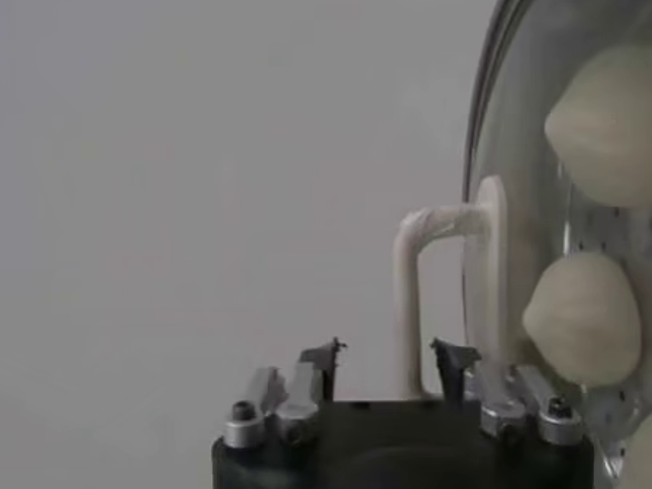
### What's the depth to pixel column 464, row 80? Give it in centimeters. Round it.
About 52 cm

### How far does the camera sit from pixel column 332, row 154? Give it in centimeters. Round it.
About 52 cm

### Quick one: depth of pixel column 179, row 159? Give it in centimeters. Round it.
About 51 cm

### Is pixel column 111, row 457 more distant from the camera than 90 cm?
No

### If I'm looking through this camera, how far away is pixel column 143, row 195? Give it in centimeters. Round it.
About 51 cm

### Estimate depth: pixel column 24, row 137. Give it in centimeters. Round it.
About 52 cm

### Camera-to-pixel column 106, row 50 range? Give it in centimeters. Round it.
About 52 cm

